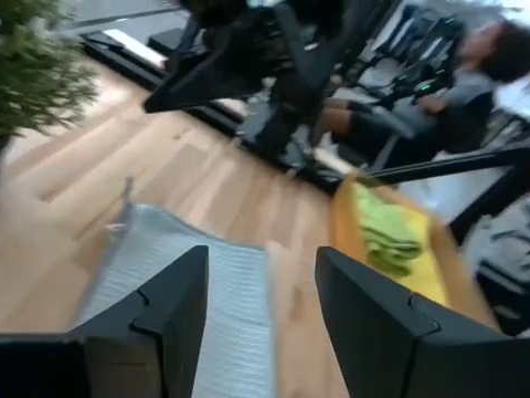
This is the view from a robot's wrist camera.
How far ahead of the fingertips, along the gripper's axis, is the cloth @ <224, 297>? (in m)
=> 0.207 m
Need to align with the cloth @ <224, 297>: what's my horizontal and vertical correction? (in m)
=> 0.022 m left, then 0.157 m down
